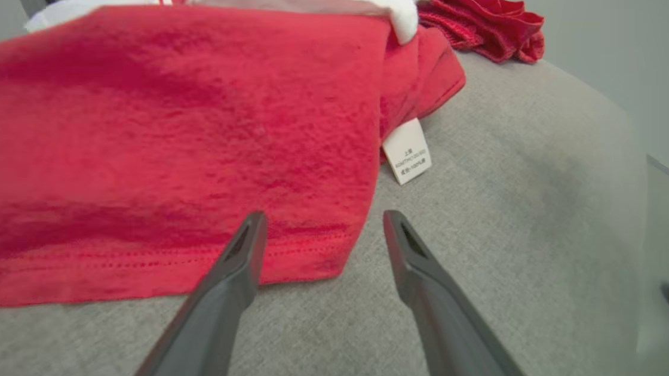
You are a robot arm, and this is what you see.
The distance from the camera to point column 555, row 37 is 853 mm.
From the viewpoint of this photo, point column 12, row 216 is 96 mm away.
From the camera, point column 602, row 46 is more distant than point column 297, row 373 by 672 mm.
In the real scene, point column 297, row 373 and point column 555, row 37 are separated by 1124 mm, point to point.
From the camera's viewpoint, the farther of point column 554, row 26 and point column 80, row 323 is point column 554, row 26.
